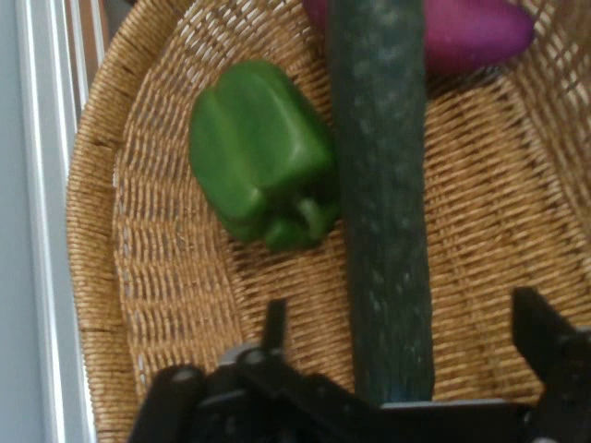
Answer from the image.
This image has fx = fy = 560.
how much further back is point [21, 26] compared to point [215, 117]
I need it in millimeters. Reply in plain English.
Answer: 259 millimeters farther.
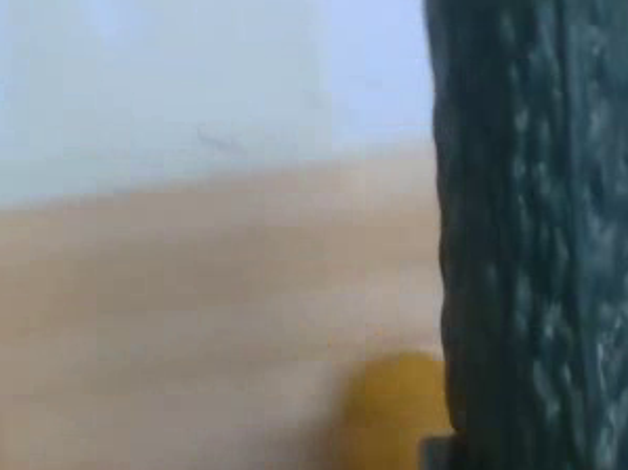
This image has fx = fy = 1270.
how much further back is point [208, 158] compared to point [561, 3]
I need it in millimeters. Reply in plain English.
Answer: 275 millimeters farther.
